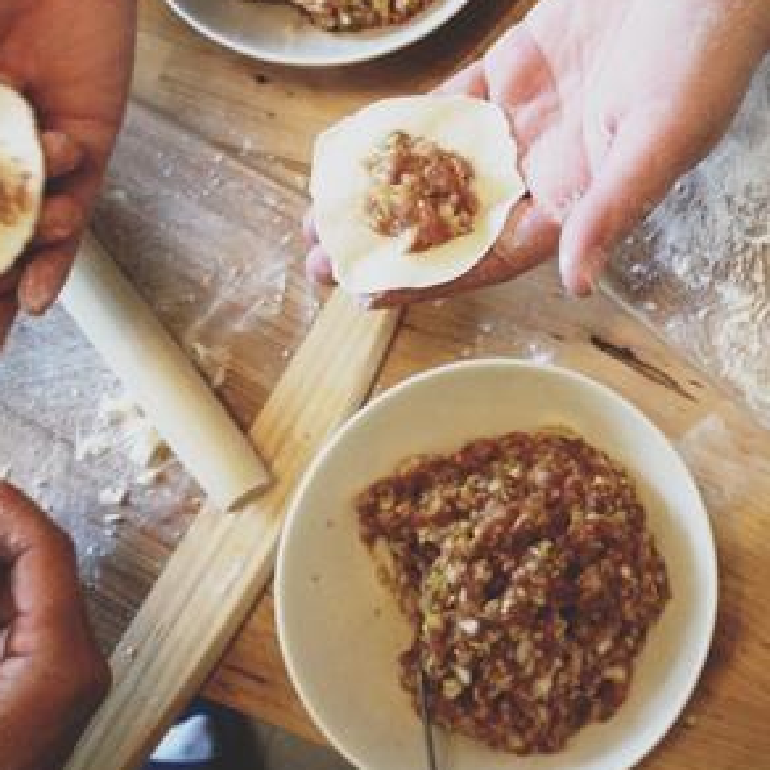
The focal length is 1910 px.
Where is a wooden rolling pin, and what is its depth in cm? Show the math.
Position in the image: (162, 381)
Edges: (77, 259), (249, 497)
Size in pixels = √((249 − 77)² + (497 − 259)²) = 294 px
Real size ≈ 12.6 cm
Depth = focal length × real size / size in pixels = 1910 × 12.6 / 294 = 81.9 cm
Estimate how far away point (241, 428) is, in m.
0.837
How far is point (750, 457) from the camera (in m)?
0.827
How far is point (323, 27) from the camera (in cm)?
87.1
